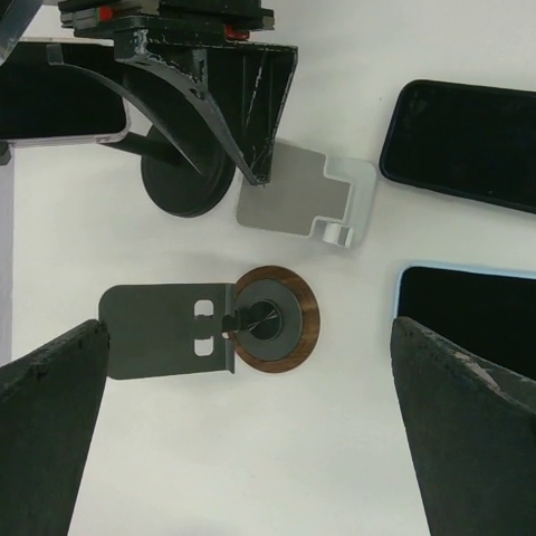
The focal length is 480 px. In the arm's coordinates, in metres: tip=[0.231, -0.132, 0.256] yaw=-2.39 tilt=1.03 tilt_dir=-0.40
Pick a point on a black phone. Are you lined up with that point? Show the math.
Black phone: pixel (527, 151)
Spot straight below the gripper: (437, 299)
Offset right in the picture ≈ 0.058 m
Offset up in the picture ≈ 0.098 m
Picture right, in the arm's axes = (cos(yaw), sin(yaw)) = (cos(-2.39), sin(-2.39)) = (-0.731, -0.683)
Picture up, in the arm's axes = (-sin(yaw), cos(yaw)) = (0.683, -0.731)
Move = offset right · picture right + offset up · picture up = 0.058 · (-0.731, -0.683) + 0.098 · (0.683, -0.731) = (0.025, -0.111) m
Goal = tip + move = (0.231, -0.132) + (0.025, -0.111) = (0.256, -0.243) m
Distance to move = √(0.025² + (-0.111)²) = 0.114 m
Lined up (within 0.02 m)? 0.114 ≥ 0.02, so no
